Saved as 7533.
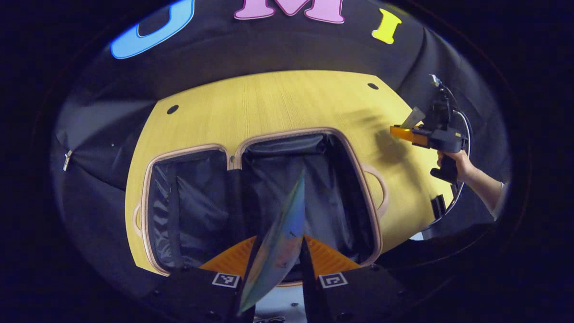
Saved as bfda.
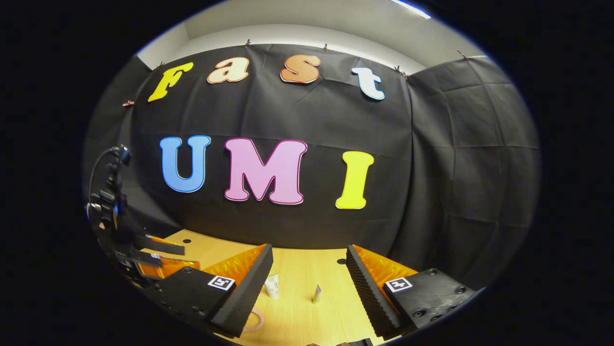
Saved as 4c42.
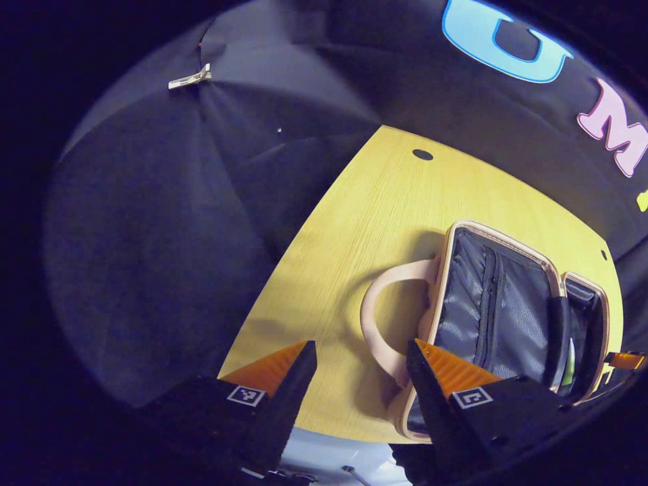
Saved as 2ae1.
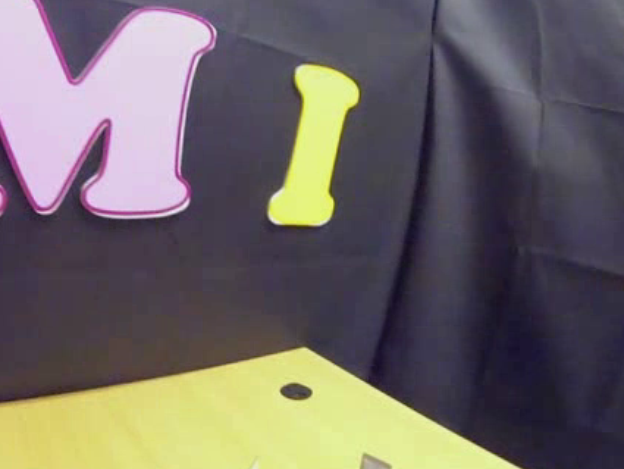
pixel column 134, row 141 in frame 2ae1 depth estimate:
514 millimeters.
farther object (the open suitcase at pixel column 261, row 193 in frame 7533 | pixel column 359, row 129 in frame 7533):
Pixel column 359, row 129 in frame 7533.
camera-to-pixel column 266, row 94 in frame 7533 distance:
439 millimeters.
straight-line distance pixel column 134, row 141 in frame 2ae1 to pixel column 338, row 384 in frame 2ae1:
586 millimeters.
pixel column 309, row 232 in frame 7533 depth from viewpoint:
240 millimeters.
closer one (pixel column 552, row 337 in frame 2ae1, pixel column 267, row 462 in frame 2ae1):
Pixel column 267, row 462 in frame 2ae1.
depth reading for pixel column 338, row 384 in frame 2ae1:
813 millimeters.
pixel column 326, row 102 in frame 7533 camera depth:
447 millimeters.
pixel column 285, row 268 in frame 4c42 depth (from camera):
270 millimeters.
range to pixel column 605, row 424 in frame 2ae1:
890 millimeters.
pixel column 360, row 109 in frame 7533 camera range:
446 millimeters.
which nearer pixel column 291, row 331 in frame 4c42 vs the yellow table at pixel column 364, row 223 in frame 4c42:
Pixel column 291, row 331 in frame 4c42.
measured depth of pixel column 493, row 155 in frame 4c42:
423 millimeters.
